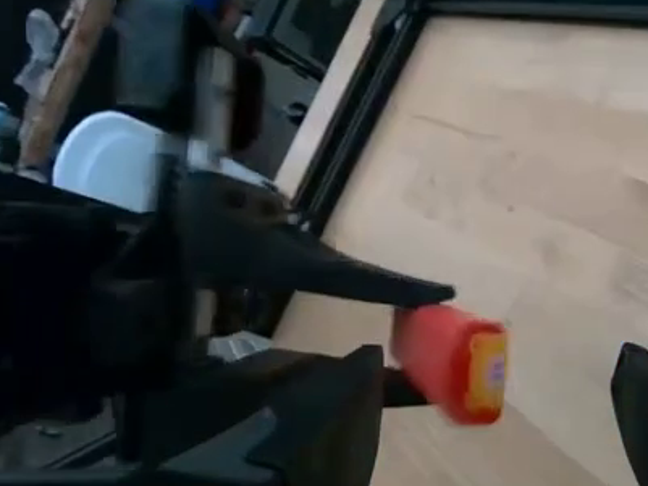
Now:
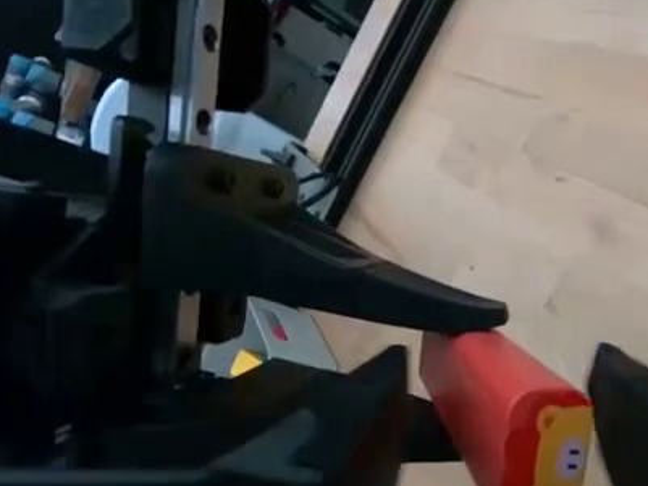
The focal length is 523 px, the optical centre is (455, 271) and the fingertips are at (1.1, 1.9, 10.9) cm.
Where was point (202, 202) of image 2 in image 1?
[224, 214]
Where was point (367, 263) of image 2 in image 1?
[348, 260]
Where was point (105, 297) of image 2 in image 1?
[152, 286]
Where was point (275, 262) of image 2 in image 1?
[280, 259]
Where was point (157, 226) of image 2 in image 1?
[190, 232]
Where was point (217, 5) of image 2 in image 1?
[227, 69]
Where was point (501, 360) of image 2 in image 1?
[446, 315]
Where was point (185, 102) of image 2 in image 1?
[202, 143]
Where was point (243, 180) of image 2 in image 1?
[250, 200]
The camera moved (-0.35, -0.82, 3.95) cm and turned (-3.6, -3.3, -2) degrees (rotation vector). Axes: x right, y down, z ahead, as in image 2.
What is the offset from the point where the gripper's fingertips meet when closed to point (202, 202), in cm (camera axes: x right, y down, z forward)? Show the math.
Same point in image 1: (224, 214)
Lens distortion: small
Without the rotation = (224, 214) rotated by (3.6, 3.3, 2) degrees = (260, 175)
Shift in x = 260 − 202 = 58 px
Pixels from centre = 260 − 455 = -195 px
Depth = (focal length × move right − pixels from centre × move ahead) / shift = (523 × (-0.35) − (-195) × 3.95) / 58 = (-183.05 − (-770.25)) / 58 = 587.2 / 58 = 10.1 cm
Right of the camera = (x − centre x) × depth / focal length = (202 − 455) × 10.1 / 523 = -4.9 cm
Down from the camera = (y − centre y) × depth / focal length = (202 − 271) × 10.1 / 523 = -1.3 cm
Offset = (right, down, depth) − fingertips = (-4.9, -1.3, 10.1) − (1.1, 1.9, 10.9) = (-6.0, -3.2, -0.8) cm
If I closed now, would that point be between the fingertips? no
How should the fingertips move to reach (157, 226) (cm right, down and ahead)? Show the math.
Same point in image 1: (190, 232)
Lens distortion: small
Without the rotation = (190, 232) rotated by (3.6, 3.3, 2) degrees = (227, 192)
Shift in x = 227 − 157 = 70 px
Pixels from centre = 227 − 455 = -228 px
Depth = (focal length × move right − pixels from centre × move ahead) / shift = (523 × (-0.35) − (-228) × 3.95) / 70 = (-183.05 − (-900.6)) / 70 = 717.55 / 70 = 10.3 cm
Right of the camera = (x − centre x) × depth / focal length = (157 − 455) × 10.3 / 523 = -5.9 cm
Down from the camera = (y − centre y) × depth / focal length = (226 − 271) × 10.3 / 523 = -0.9 cm
Offset = (right, down, depth) − fingertips = (-5.9, -0.9, 10.3) − (1.1, 1.9, 10.9) = (-7.0, -2.8, -0.6) cm
If I closed now, would that point be between the fingertips? no
